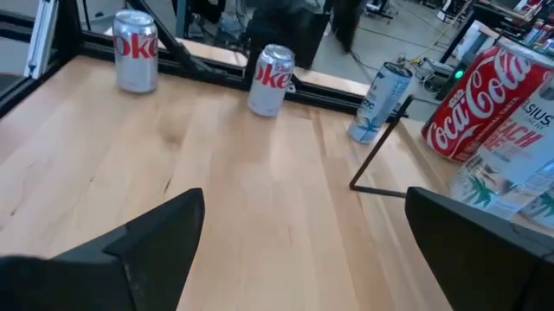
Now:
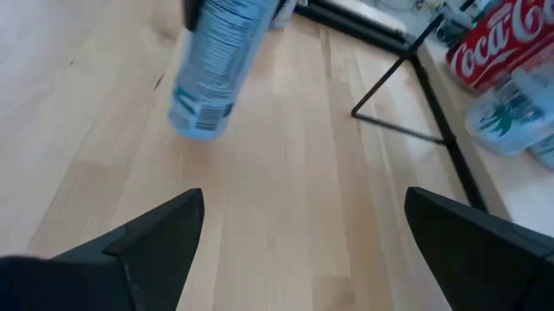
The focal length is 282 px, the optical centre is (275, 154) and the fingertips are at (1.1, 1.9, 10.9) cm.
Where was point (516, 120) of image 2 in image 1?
[492, 193]
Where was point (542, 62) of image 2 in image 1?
[499, 141]
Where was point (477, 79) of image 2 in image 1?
[453, 152]
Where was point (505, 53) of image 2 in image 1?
[470, 129]
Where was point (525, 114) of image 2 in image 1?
[500, 186]
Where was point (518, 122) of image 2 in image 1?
[495, 194]
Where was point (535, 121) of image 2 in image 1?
[510, 192]
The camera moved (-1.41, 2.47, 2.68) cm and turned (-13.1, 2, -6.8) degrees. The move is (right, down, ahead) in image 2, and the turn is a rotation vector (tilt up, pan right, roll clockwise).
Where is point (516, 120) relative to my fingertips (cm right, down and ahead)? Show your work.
Match in image 1: (492, 193)
Lens distortion: small
With the camera's turn undone = (492, 193) rotated by (13.1, -2, 6.8) degrees = (472, 152)
Shift in x = 472 - 516 = -44 px
Pixels from centre = 472 - 275 = 197 px
Depth = (focal length * move right - pixels from centre * move ahead) / shift = (282 * (-1.41) - 197 * 2.68) / (-44) = (-397.62 - 527.96) / (-44) = -925.58 / (-44) = 21.0 cm
Right of the camera ≈ 18.2 cm
Down from the camera ≈ -2.6 cm
Offset = (right, down, depth) - fingertips = (18.2, -2.6, 21.0) - (1.1, 1.9, 10.9) = (17.1, -4.5, 10.1) cm
Between the fingers? no
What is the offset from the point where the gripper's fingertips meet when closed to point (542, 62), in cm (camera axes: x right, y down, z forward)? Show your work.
Match in image 1: (499, 141)
Lens distortion: small
With the camera's turn undone = (499, 141) rotated by (13.1, -2, 6.8) degrees = (493, 103)
Shift in x = 493 - 542 = -49 px
Pixels from centre = 493 - 275 = 218 px
Depth = (focal length * move right - pixels from centre * move ahead) / shift = (282 * (-1.41) - 218 * 2.68) / (-49) = (-397.62 - 584.24) / (-49) = -981.86 / (-49) = 20.0 cm
Right of the camera ≈ 19.1 cm
Down from the camera ≈ -6.6 cm
Offset = (right, down, depth) - fingertips = (19.1, -6.6, 20.0) - (1.1, 1.9, 10.9) = (18.0, -8.5, 9.1) cm
Between the fingers? no
